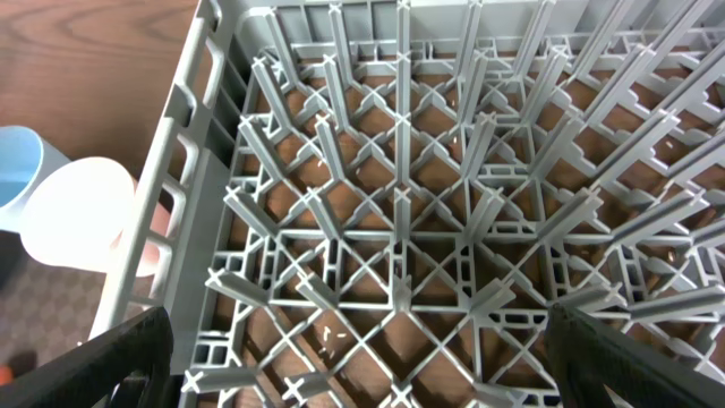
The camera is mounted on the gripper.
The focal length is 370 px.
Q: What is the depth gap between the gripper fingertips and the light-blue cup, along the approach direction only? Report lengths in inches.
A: 7.9
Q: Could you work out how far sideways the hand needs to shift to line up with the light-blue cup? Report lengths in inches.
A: left 10.1
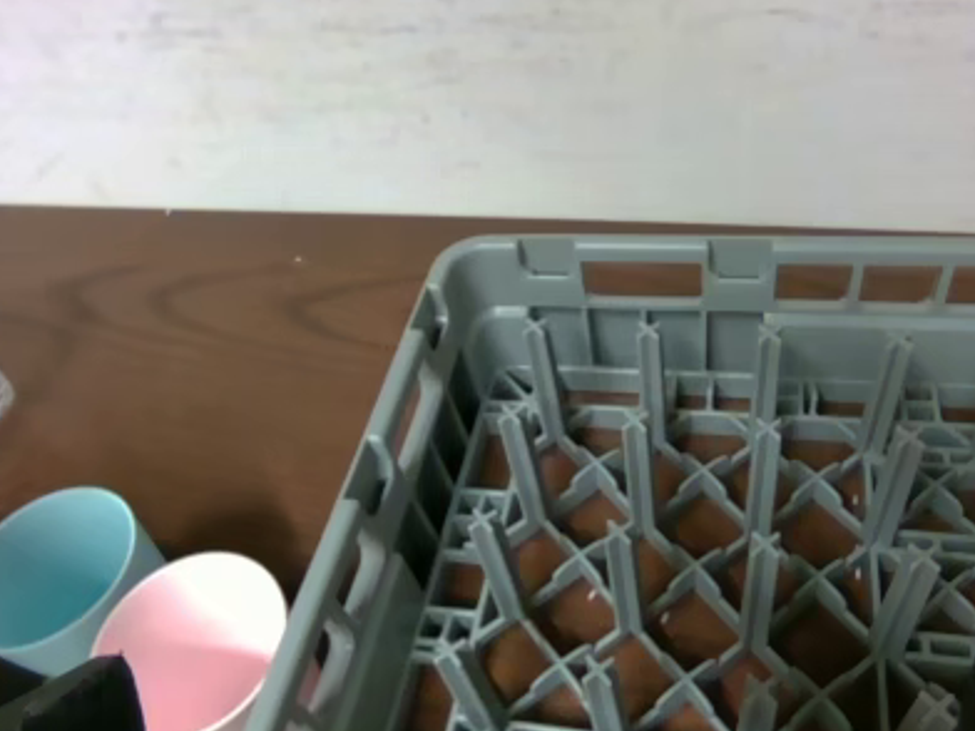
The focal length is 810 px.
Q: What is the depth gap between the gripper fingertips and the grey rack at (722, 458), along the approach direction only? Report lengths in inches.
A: 11.2
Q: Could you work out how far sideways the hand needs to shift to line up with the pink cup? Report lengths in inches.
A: left 5.8
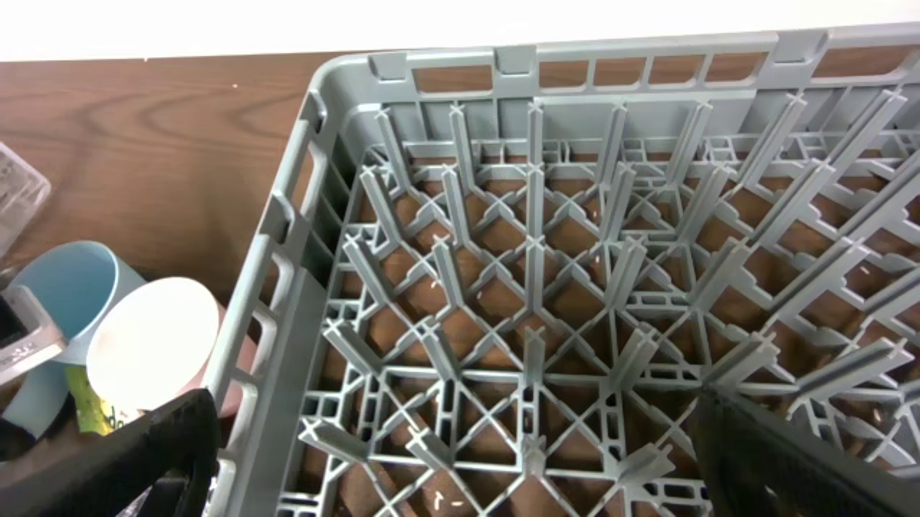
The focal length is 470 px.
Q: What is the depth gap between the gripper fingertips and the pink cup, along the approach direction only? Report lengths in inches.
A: 5.7
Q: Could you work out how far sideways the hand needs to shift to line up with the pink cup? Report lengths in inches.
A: left 6.8
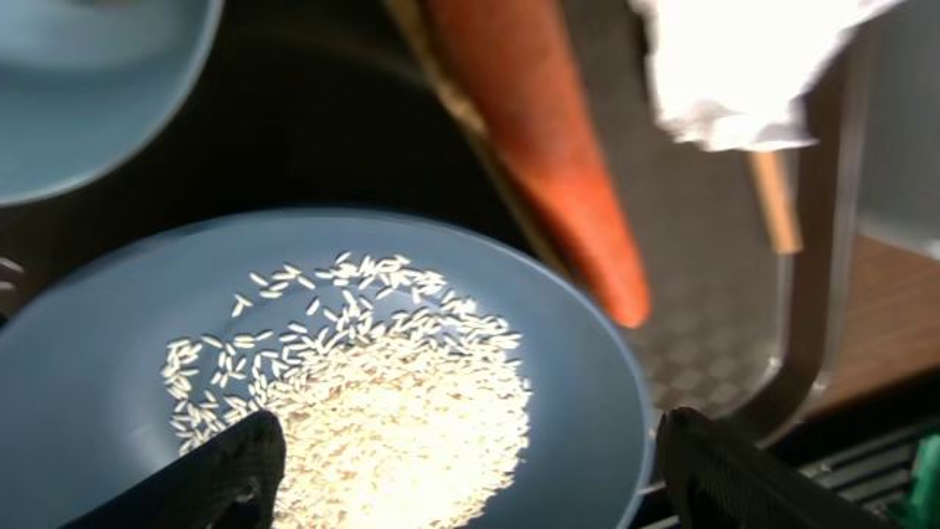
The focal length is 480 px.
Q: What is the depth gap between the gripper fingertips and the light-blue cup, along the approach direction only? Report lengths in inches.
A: 2.6
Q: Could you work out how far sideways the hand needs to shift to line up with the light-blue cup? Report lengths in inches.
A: left 3.8
